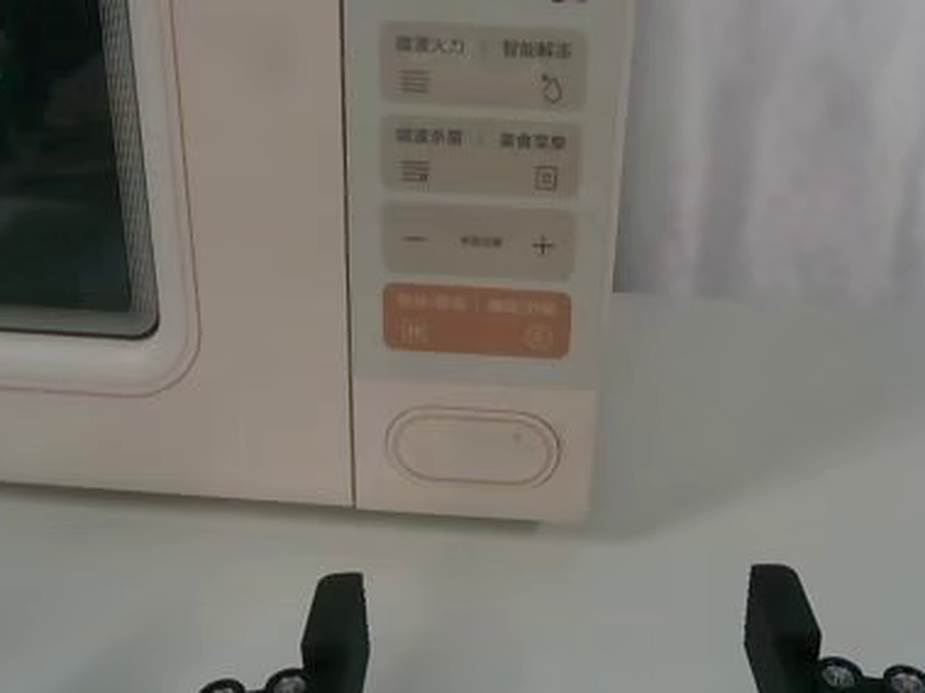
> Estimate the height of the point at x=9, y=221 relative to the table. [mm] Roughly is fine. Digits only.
108
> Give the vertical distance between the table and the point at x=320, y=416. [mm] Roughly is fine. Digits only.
49
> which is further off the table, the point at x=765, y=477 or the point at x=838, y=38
point at x=838, y=38
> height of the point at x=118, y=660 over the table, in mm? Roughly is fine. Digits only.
0
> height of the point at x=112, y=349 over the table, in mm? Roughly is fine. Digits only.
67
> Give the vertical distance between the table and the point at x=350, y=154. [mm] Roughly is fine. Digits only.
139
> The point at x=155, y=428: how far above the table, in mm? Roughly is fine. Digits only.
38
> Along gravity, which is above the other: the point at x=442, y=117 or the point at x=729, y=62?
point at x=442, y=117
